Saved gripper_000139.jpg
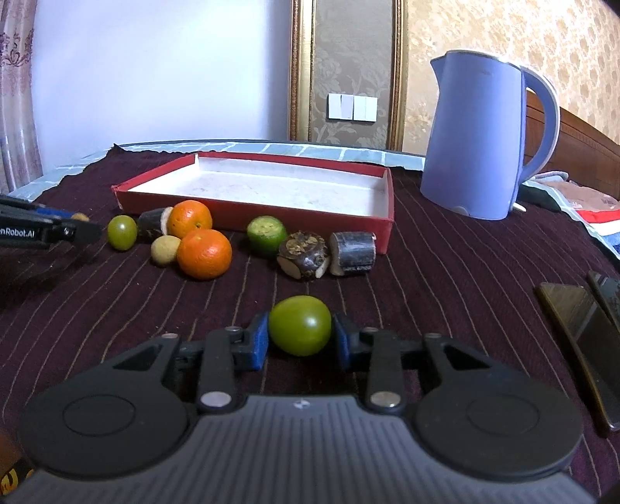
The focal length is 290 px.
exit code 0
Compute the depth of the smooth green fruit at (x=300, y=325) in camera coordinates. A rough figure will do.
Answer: around 13 centimetres
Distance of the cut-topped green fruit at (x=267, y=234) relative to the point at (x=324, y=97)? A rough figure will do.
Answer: around 82 centimetres
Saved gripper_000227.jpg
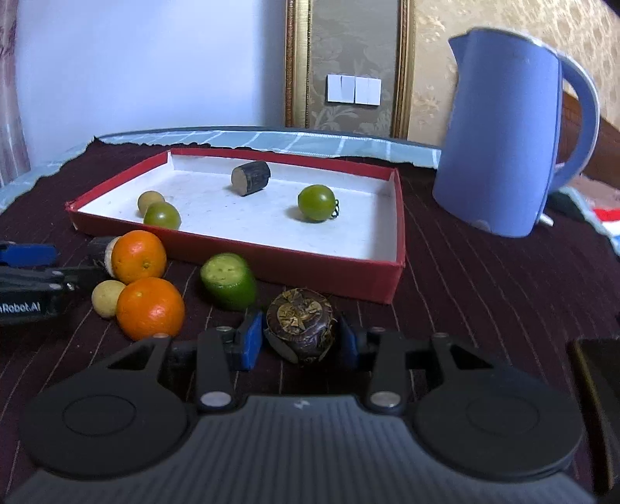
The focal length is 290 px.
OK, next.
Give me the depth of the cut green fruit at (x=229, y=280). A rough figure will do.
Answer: around 17 centimetres
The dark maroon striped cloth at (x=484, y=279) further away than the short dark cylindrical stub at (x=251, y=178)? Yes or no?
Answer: no
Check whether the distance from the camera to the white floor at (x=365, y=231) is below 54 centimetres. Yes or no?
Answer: yes
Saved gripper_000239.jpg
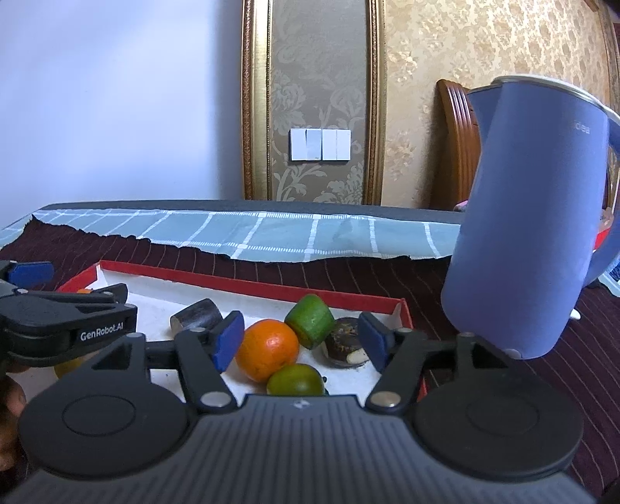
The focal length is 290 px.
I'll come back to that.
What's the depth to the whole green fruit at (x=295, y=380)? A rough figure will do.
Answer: around 15 centimetres
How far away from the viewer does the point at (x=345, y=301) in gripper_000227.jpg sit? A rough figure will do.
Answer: around 19 centimetres
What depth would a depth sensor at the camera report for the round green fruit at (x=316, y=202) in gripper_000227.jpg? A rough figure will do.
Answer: around 25 centimetres
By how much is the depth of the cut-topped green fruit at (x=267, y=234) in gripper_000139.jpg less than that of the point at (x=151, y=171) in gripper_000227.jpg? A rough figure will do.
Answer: 11 centimetres
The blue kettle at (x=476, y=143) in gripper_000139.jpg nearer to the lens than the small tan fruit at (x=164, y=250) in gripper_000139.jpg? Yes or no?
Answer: no
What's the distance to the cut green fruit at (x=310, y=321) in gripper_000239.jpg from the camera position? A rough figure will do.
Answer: around 18 centimetres
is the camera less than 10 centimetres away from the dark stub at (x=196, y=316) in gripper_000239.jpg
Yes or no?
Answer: no
